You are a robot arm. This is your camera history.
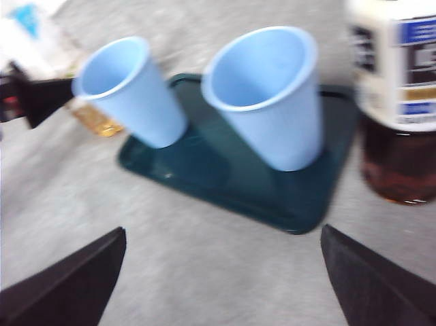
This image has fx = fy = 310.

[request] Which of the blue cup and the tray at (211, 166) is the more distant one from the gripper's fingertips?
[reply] blue cup
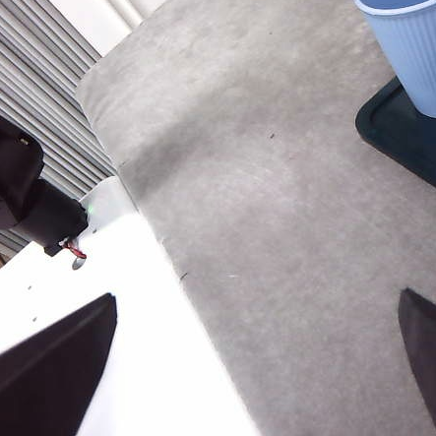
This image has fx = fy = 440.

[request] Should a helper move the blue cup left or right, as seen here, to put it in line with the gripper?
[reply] left
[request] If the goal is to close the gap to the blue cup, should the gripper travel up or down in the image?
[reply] up
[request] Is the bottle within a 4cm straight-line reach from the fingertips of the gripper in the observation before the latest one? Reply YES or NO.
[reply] NO
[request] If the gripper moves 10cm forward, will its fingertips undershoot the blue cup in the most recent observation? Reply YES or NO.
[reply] YES
